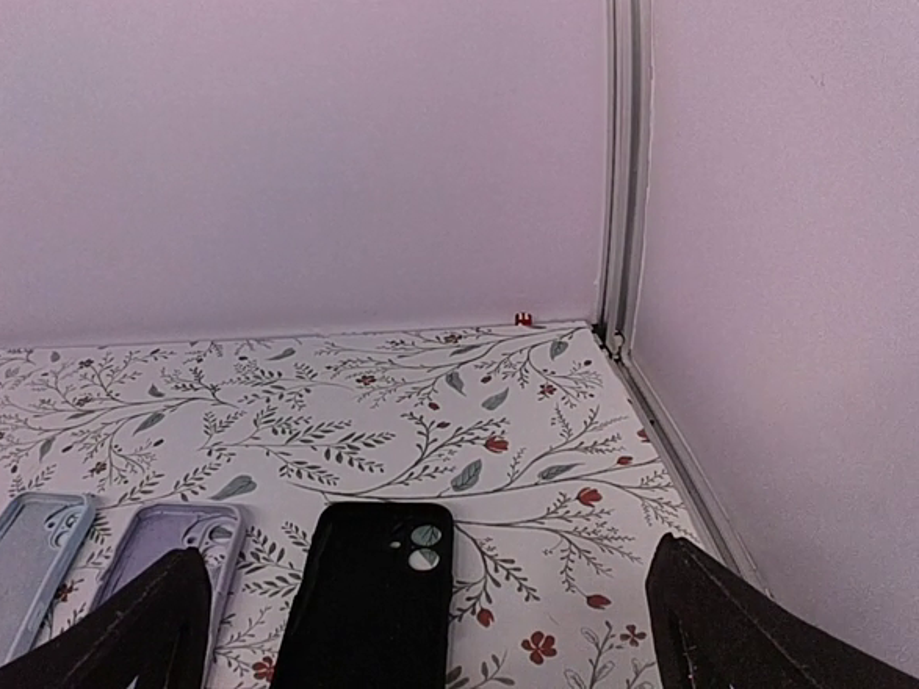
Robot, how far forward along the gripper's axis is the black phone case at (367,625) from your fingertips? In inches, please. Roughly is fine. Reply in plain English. The fingertips would draw level with the black phone case at (367,625) after a forward move of 3 inches.
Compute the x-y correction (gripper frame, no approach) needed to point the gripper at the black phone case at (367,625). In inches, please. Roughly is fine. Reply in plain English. The in-plane displacement from the gripper axis to the black phone case at (367,625) amounts to 1 inch left and 6 inches down.
